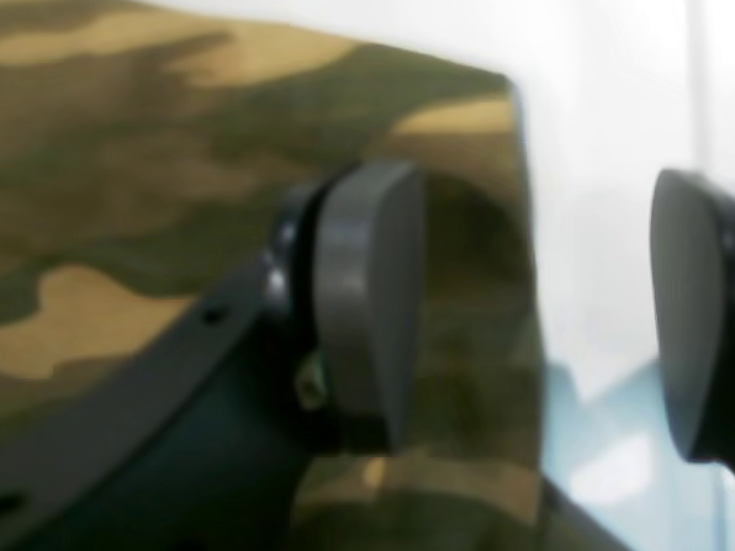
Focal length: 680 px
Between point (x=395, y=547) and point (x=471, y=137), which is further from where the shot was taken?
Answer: point (x=395, y=547)
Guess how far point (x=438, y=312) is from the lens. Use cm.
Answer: 14.3 cm
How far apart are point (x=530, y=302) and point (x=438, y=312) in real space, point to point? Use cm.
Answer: 2.0 cm
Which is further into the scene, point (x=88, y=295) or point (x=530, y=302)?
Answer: point (x=88, y=295)
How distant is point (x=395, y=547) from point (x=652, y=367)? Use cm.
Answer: 7.0 cm
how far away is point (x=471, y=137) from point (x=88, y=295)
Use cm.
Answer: 10.3 cm
